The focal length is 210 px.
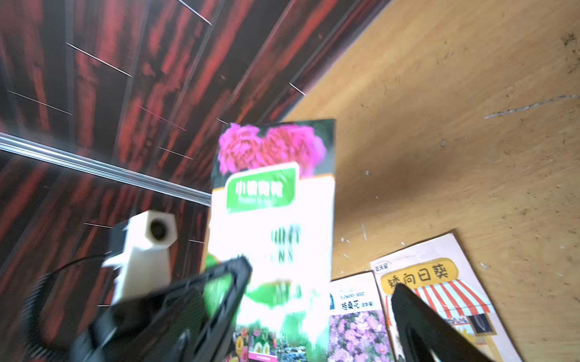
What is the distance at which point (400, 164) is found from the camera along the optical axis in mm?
301

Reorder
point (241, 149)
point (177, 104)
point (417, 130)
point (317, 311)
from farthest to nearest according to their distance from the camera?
point (177, 104) → point (417, 130) → point (241, 149) → point (317, 311)

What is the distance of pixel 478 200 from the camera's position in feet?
0.728

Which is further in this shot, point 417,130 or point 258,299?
point 417,130

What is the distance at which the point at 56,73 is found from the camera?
501 millimetres

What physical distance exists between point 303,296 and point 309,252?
0.027m

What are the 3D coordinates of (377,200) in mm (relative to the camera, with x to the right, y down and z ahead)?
(133, 28, 313)

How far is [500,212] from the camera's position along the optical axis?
0.206m

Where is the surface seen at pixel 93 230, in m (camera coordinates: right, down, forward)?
(-0.675, 0.160, 0.716)

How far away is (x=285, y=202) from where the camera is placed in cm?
14.9

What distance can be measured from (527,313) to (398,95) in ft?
0.949

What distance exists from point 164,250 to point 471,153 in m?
0.343

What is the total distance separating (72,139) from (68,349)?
0.788m

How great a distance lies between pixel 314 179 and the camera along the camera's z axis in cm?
14.4

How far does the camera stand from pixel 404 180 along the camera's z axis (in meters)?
0.291

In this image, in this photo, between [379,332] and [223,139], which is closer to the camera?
[223,139]

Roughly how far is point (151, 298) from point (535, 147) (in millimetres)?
364

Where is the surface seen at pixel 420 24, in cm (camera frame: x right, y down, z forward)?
(22.1, -24.7, 34.5)

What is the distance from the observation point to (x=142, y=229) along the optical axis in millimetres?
179

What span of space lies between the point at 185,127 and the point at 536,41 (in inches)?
30.02

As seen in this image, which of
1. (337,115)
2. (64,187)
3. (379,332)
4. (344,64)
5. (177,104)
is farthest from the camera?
(64,187)

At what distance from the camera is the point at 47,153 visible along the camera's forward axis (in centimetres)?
70.7

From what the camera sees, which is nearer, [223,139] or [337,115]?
[223,139]
